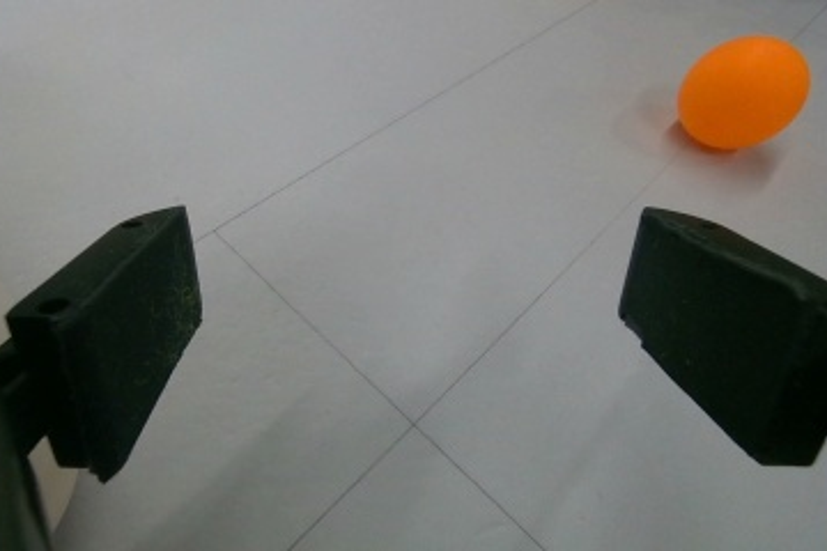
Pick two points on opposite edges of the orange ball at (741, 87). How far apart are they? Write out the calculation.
Real size ~ 3.8 cm
Edge pixels: (720, 44), (766, 137)
Size in the image = sqrt((766 - 720)**2 + (137 - 44)**2) = 104 px
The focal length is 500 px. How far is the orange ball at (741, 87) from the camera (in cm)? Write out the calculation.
Depth = focal length * real size / size in the image = 500 * 3.8 / 104 = 18.3 cm
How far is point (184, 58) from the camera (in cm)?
22.7
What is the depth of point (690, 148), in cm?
20.2
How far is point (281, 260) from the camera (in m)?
0.16
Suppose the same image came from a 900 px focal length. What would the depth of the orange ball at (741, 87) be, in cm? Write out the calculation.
Depth = focal length * real size / size in the image = 900 * 3.8 / 104 = 32.9 cm
